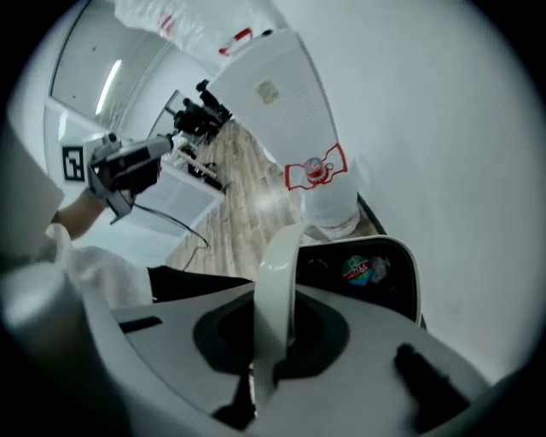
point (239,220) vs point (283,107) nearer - point (283,107)
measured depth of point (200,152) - 3.3 m
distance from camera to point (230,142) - 2.2 m
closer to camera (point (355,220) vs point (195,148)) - point (355,220)
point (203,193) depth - 1.5 m
